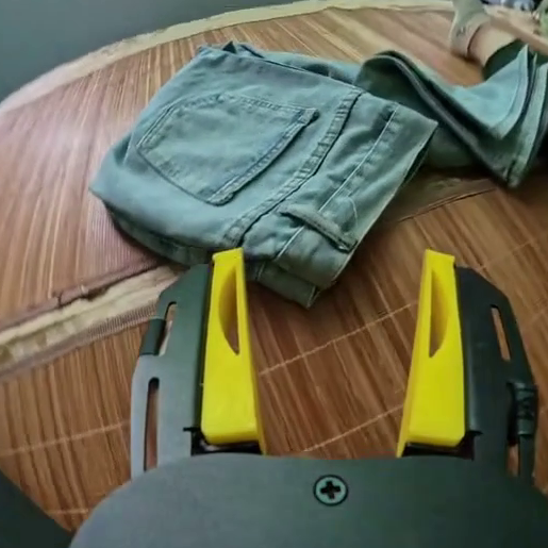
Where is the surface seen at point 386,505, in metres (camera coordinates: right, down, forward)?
(0.018, 0.043, 0.043)

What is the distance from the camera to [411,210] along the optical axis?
27.9 centimetres

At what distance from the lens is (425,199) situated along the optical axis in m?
0.285

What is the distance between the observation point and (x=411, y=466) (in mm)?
48

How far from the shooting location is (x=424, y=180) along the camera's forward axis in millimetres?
300

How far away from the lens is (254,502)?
47 millimetres

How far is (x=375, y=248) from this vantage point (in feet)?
0.850

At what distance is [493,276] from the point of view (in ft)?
0.704

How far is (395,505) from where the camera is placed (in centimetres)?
4.2

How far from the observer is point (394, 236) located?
0.862 ft
